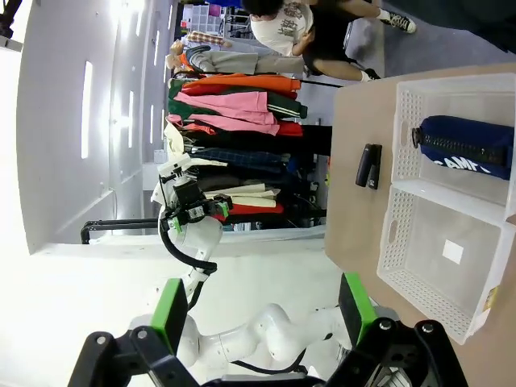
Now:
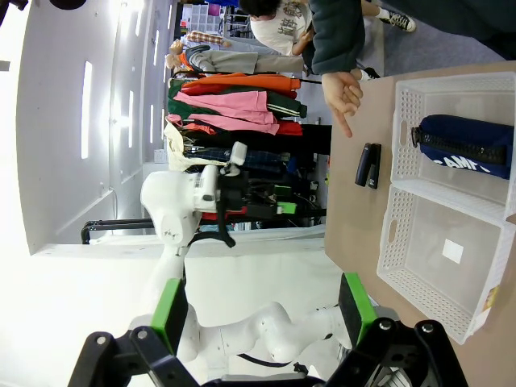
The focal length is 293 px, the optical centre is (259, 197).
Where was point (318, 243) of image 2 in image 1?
[318, 243]
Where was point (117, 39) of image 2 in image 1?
[117, 40]
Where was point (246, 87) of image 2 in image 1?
[246, 87]
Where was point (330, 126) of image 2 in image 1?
[330, 127]
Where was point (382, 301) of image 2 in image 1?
[382, 302]
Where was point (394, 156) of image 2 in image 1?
[395, 157]
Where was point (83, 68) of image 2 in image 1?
[83, 68]
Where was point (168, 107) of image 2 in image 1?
[169, 107]
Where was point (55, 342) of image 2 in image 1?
[54, 342]
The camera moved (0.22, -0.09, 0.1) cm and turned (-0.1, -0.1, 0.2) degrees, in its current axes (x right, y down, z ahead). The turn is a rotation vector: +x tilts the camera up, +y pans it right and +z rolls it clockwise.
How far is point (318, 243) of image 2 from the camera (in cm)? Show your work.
Match in image 1: (318, 243)
Lens distortion: small
Without the rotation = (318, 243) rotated by (0.1, 0.1, -0.2) degrees = (319, 242)
Parallax in x = 319 - 318 = 1 px, too small to triangulate
Depth by eye ≈ 222.5 cm
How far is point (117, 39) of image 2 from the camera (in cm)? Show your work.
Match in image 1: (117, 40)
Lens distortion: too large to triangulate
Depth by eye ≈ 343.4 cm
